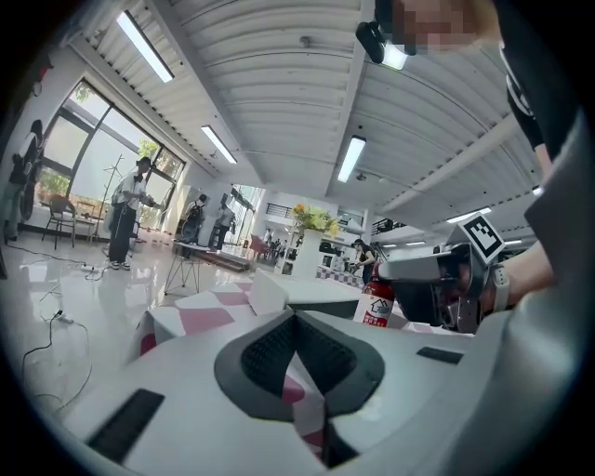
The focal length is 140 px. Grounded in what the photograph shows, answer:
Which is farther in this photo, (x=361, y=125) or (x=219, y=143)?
(x=219, y=143)

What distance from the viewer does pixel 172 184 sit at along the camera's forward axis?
3053 millimetres

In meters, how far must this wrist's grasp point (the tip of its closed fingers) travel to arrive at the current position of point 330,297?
0.17

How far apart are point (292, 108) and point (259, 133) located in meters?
0.94

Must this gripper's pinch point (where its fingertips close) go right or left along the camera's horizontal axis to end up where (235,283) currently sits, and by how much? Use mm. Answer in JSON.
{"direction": "left", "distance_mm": 202}

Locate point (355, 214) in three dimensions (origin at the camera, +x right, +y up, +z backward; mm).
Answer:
(2086, 848, -4900)

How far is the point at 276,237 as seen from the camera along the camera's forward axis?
193.97 inches

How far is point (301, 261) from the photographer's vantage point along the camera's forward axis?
52.3 centimetres

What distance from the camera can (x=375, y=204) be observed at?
4078 millimetres

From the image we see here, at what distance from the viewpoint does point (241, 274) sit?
3.39 m

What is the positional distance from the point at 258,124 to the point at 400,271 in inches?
117.44

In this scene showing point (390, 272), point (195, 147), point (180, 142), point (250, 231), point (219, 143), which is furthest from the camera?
point (250, 231)

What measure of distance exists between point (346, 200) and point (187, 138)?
15.922ft

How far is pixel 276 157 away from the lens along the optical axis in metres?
3.05

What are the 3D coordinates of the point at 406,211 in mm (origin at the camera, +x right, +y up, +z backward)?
(3413, 819, -3763)

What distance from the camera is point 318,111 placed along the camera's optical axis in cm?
163.2

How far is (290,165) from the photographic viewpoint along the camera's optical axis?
3256 mm

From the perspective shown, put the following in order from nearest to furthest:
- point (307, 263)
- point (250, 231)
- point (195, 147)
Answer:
point (307, 263)
point (195, 147)
point (250, 231)

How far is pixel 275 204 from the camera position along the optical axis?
487.9 centimetres

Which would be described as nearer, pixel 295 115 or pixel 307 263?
pixel 307 263

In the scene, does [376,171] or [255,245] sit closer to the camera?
[376,171]

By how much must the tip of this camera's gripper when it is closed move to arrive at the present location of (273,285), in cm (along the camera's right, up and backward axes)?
(-5.0, -2.8, -11.6)

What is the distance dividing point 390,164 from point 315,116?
64.79 inches

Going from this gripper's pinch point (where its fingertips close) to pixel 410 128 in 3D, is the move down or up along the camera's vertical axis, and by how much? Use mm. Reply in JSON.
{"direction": "up", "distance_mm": 1610}

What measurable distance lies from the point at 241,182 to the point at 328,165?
9.691 ft

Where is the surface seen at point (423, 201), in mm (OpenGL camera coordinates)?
(3268, 948, -2905)

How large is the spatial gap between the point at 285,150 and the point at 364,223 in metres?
3.03
